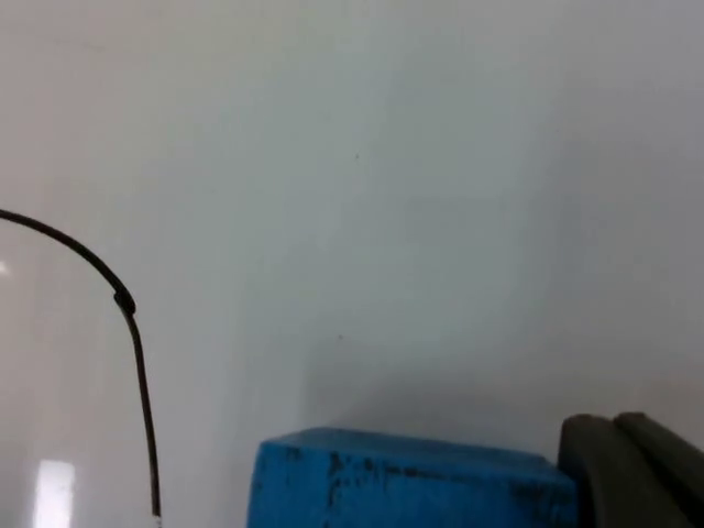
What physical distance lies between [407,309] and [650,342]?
0.175 feet

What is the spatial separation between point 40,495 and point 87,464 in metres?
0.01

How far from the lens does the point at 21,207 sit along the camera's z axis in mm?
181

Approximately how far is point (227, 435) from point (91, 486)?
0.04m

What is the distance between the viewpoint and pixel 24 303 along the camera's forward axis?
175mm

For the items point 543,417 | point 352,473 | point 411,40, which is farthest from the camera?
point 411,40

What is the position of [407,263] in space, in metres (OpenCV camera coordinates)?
(0.014, -0.005, 0.159)

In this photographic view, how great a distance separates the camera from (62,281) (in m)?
0.17

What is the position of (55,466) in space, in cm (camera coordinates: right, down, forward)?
(-7.2, 4.5, 16.6)

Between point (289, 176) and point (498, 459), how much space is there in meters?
0.09

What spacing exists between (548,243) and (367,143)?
5.0cm

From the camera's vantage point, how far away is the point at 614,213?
0.503ft

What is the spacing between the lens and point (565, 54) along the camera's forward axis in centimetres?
16.2

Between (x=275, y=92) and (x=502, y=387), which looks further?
(x=275, y=92)

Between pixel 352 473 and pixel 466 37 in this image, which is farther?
pixel 466 37

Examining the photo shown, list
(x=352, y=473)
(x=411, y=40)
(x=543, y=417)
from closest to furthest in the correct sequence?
(x=352, y=473)
(x=543, y=417)
(x=411, y=40)

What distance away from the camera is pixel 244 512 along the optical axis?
155 mm

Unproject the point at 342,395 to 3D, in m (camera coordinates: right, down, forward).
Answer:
(-0.002, 0.026, 0.156)

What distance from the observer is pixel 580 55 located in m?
0.16

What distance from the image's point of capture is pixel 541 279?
153 millimetres

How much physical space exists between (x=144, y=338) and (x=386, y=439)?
0.07 metres

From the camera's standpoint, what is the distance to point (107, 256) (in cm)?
17.4
